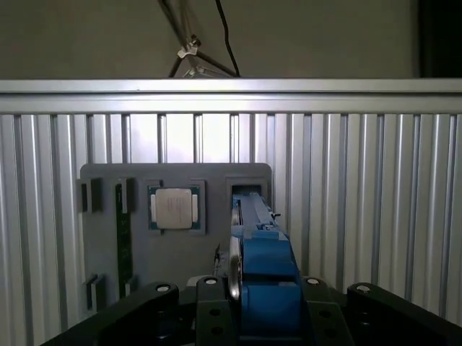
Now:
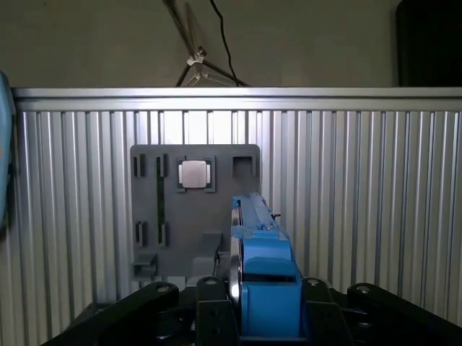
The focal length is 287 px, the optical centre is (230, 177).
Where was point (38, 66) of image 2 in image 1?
[10, 59]
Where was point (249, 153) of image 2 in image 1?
[256, 179]
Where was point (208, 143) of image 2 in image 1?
[195, 160]
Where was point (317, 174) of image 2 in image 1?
[354, 206]
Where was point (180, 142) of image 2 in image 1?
[155, 159]
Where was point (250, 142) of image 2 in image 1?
[255, 159]
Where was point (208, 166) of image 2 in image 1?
[195, 196]
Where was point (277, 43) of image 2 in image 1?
[282, 35]
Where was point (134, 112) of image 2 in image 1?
[87, 115]
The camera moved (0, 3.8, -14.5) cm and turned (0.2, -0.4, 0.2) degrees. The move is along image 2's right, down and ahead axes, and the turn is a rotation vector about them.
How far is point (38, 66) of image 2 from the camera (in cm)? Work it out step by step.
In image 1: (10, 59)
Lens distortion: small
Corrected for the turn = (10, 59) rotated by (-0.2, 0.4, -0.2) degrees = (13, 62)
Shift in x = 13 - 38 = -25 px
Pixels from centre = 13 - 230 = -217 px
Depth = (focal length * move right - pixels from centre * move ahead) / shift = (287 * 0 - (-217) * (-14.5)) / (-25) = (0 - 3146.5) / (-25) = -3146.5 / (-25) = 125.9 cm
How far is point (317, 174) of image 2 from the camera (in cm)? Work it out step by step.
In image 1: (354, 206)
Lens distortion: small
Corrected for the turn = (354, 206) rotated by (-0.2, 0.4, -0.2) degrees = (357, 207)
Shift in x = 357 - 317 = 40 px
Pixels from centre = 357 - 230 = 127 px
Depth = (focal length * move right - pixels from centre * move ahead) / shift = (287 * 0 - 127 * (-14.5)) / 40 = (0 - (-1841.5)) / 40 = 1841.5 / 40 = 46.0 cm
